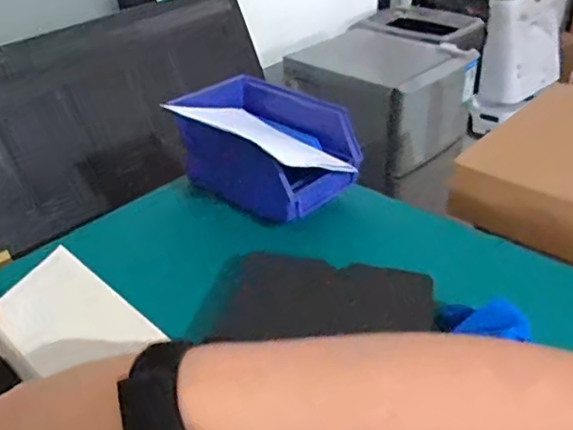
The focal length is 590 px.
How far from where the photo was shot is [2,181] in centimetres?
95.9

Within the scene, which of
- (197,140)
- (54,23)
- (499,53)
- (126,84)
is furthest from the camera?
(499,53)

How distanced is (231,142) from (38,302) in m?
0.323

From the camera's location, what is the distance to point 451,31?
1616mm

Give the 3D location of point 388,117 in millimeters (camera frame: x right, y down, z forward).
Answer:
(235, -224, 1360)

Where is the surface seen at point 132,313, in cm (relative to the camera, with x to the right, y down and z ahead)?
(-10.1, 6.5, 38.8)

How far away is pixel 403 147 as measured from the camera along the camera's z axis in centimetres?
139.9

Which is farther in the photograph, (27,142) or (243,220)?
(27,142)

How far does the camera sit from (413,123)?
1.373 meters

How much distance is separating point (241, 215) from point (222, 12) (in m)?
0.685

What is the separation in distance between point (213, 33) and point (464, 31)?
0.740 meters

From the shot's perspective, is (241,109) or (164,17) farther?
(164,17)

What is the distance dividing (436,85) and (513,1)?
1.020 meters

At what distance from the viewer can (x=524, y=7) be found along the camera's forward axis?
2.127 metres

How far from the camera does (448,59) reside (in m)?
1.437

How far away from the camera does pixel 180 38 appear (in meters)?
1.239

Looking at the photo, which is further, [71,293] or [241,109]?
[241,109]

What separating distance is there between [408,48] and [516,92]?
3.173 feet

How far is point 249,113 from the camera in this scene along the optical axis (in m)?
0.806

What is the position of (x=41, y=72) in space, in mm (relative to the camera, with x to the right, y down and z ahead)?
(-436, -253, 1049)

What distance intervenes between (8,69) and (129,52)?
9.91 inches

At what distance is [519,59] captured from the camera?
7.216 feet

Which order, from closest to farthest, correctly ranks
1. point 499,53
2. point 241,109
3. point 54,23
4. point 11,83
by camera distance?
point 241,109
point 11,83
point 54,23
point 499,53
